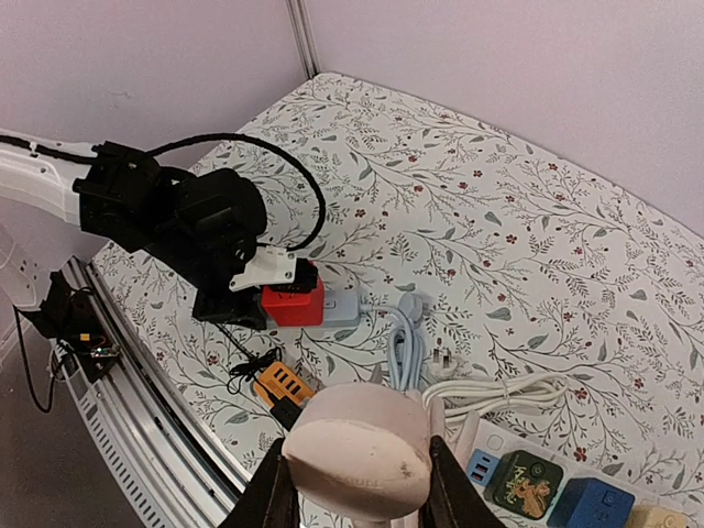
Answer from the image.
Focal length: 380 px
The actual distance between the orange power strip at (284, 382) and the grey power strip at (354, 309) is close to 5.3 in.
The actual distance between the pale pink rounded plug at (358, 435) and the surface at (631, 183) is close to 26.8 in.
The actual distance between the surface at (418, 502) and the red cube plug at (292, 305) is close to 14.5 in.
